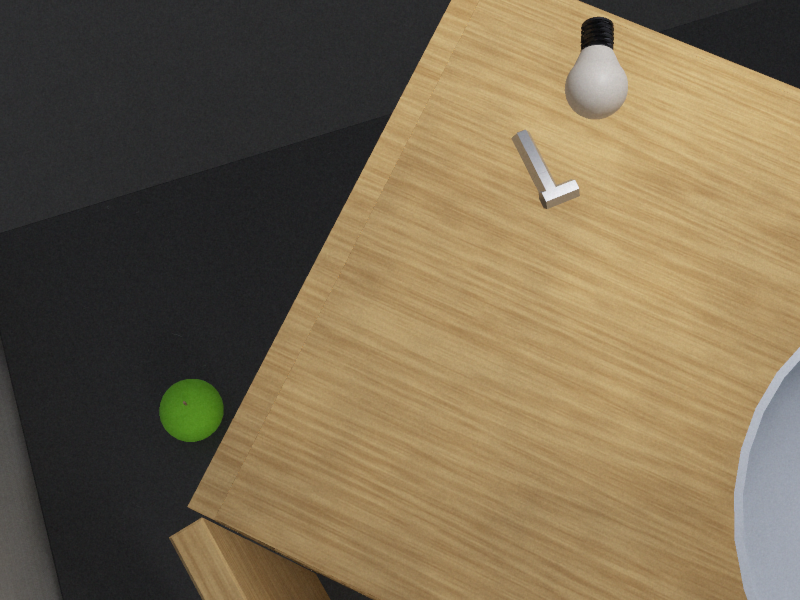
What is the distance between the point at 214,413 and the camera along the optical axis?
97.1 cm

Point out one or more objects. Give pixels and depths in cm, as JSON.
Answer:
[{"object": "hex key", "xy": [542, 173], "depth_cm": 40.6}]

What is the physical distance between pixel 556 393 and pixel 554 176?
3.64 inches

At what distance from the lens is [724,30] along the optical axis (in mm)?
1160

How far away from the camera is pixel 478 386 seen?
15.22 inches

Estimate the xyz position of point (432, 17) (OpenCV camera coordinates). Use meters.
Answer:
(0.074, -0.642, 2.249)

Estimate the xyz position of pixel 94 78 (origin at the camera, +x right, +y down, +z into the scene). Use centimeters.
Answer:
(-67.6, -49.0, 219.1)

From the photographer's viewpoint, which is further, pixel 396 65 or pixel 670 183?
pixel 396 65

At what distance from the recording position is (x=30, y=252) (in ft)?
3.50

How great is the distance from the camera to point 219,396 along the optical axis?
98.7 centimetres

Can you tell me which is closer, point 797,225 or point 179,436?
point 797,225

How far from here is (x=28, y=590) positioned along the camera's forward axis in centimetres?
89.9

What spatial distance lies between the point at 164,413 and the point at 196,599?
18.3 cm

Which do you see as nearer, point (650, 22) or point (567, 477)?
point (567, 477)

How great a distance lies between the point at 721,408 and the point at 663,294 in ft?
0.17

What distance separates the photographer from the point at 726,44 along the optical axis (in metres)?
1.15

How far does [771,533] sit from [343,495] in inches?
6.15

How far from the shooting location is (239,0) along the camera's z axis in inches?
88.78
